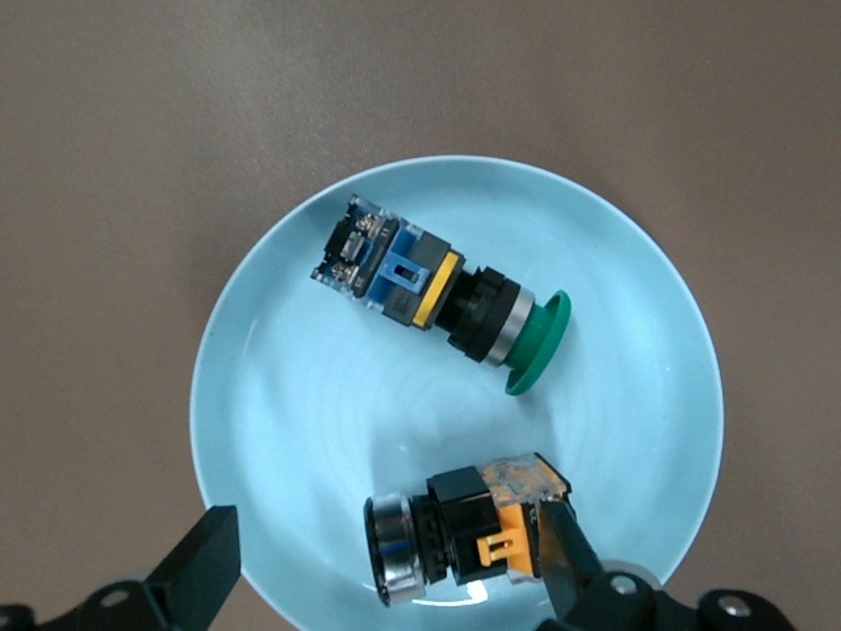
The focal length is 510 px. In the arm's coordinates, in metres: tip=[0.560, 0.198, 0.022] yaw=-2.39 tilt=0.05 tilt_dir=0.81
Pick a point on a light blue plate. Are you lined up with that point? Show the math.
Light blue plate: at (291, 396)
Spot straight below the gripper: (392, 513)
Gap right in the picture ≈ -0.041 m
Gap up in the picture ≈ 0.032 m
Picture right, in the arm's axes = (cos(yaw), sin(yaw)) = (cos(-2.39), sin(-2.39)) = (-0.731, -0.683)
Picture up, in the arm's axes = (-sin(yaw), cos(yaw)) = (0.683, -0.731)
Move = gap right × picture right + gap up × picture up = -0.041 × (-0.731, -0.683) + 0.032 × (0.683, -0.731) = (0.052, 0.005) m
New position = tip + move = (0.560, 0.198) + (0.052, 0.005) = (0.612, 0.203) m
Length of the move = √(0.052² + 0.005²) = 0.052 m
Lined up (within 0.02 m)? 0.052 ≥ 0.02, so no
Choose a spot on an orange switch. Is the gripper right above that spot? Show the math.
Orange switch: at (460, 530)
Spot straight below the gripper: (392, 513)
Gap right in the picture ≈ 0.021 m
Gap up in the picture ≈ -0.002 m
Picture right, in the arm's axes = (cos(yaw), sin(yaw)) = (cos(-2.39), sin(-2.39)) = (-0.731, -0.683)
Picture up, in the arm's axes = (-sin(yaw), cos(yaw)) = (0.683, -0.731)
Move = gap right × picture right + gap up × picture up = 0.021 × (-0.731, -0.683) + (-0.002) × (0.683, -0.731) = (-0.017, -0.013) m
New position = tip + move = (0.560, 0.198) + (-0.017, -0.013) = (0.543, 0.185) m
Length of the move = √((-0.017)² + (-0.013)²) = 0.021 m
Lined up (within 0.02 m)? 0.021 ≥ 0.02, so no
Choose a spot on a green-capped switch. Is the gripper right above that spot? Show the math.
Green-capped switch: at (440, 296)
Spot straight below the gripper: (392, 513)
Gap right in the picture ≈ 0.017 m
Gap up in the picture ≈ 0.071 m
Picture right, in the arm's axes = (cos(yaw), sin(yaw)) = (cos(-2.39), sin(-2.39)) = (-0.731, -0.683)
Picture up, in the arm's axes = (-sin(yaw), cos(yaw)) = (0.683, -0.731)
Move = gap right × picture right + gap up × picture up = 0.017 × (-0.731, -0.683) + 0.071 × (0.683, -0.731) = (0.036, -0.064) m
New position = tip + move = (0.560, 0.198) + (0.036, -0.064) = (0.596, 0.134) m
Length of the move = √(0.036² + (-0.064)²) = 0.073 m
Lined up (within 0.02 m)? 0.073 ≥ 0.02, so no
